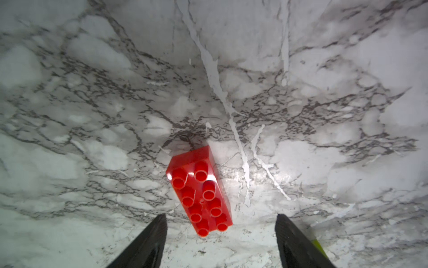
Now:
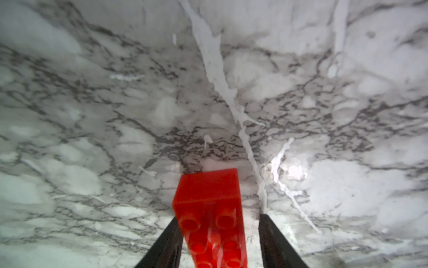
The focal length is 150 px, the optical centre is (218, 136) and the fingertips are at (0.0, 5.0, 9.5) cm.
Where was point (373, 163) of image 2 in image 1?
[317, 142]
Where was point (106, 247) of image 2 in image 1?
[123, 218]
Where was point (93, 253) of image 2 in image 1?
[110, 225]
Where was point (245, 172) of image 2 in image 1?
[234, 150]
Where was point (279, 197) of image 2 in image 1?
[258, 169]
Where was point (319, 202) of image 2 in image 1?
[286, 173]
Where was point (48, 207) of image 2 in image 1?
[82, 181]
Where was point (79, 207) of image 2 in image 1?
[106, 181]
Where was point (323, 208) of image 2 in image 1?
[289, 178]
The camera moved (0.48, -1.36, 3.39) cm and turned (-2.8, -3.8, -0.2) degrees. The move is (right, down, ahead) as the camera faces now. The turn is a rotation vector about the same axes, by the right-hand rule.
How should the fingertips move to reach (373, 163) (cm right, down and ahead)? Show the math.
Match in image 1: (317, 142)
Lens distortion: small
With the camera's turn undone = (317, 142) rotated by (2.8, 3.8, 0.2) degrees = (332, 135)
Disparity in x = 332 - 373 = -41 px
Pixels from centre = 332 - 218 = 114 px
Depth = (focal length * move right - pixels from centre * move ahead) / disparity = (150 * 0.48 - 114 * 3.39) / (-41) = (72 - 386.46) / (-41) = -314.46 / (-41) = 7.7 cm
Right of the camera = (x - centre x) * depth / focal length = (373 - 218) * 7.7 / 150 = 8.0 cm
Down from the camera = (y - centre y) * depth / focal length = (163 - 136) * 7.7 / 150 = 1.4 cm
From the fingertips = (right, down, depth) - fingertips = (8.0, 1.4, 7.7) - (0.0, 5.0, 9.5) = (8.0, -3.6, -1.8) cm
Between the fingers? no
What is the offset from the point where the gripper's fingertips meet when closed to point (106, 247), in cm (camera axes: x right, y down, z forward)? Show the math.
Match in image 1: (123, 218)
Lens distortion: small
With the camera's turn undone = (123, 218) rotated by (2.8, 3.8, 0.2) degrees = (138, 206)
Disparity in y = 206 - 247 = -41 px
Pixels from centre = 206 - 136 = 70 px
Depth = (focal length * move down - pixels from centre * move ahead) / disparity = (150 * (-1.36) - 70 * 3.39) / (-41) = (-204 - 237.3) / (-41) = -441.3 / (-41) = 10.8 cm
Right of the camera: about -8.1 cm
Down from the camera: about 7.5 cm
From the fingertips = (right, down, depth) - fingertips = (-8.1, 7.5, 10.8) - (0.0, 5.0, 9.5) = (-8.1, 2.5, 1.3) cm
Between the fingers? no
